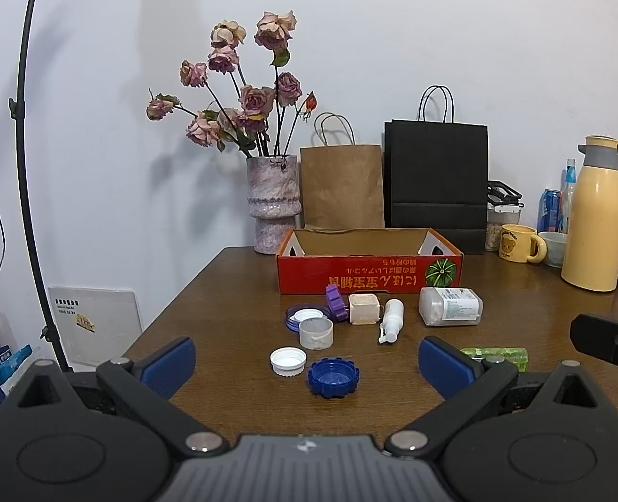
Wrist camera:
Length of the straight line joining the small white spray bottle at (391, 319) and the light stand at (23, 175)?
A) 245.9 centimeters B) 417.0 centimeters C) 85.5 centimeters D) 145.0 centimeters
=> C)
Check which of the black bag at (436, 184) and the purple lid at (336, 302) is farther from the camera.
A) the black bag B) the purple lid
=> A)
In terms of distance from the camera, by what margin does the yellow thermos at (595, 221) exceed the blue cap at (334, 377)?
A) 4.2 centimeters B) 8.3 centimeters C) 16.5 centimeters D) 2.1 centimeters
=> C)
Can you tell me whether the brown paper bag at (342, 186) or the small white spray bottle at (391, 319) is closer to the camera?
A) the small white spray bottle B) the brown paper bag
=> A)
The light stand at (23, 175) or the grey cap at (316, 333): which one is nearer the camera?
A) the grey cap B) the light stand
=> A)
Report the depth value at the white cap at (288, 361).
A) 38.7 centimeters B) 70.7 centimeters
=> A)
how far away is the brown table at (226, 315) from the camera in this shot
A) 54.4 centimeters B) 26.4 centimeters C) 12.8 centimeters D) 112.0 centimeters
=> A)
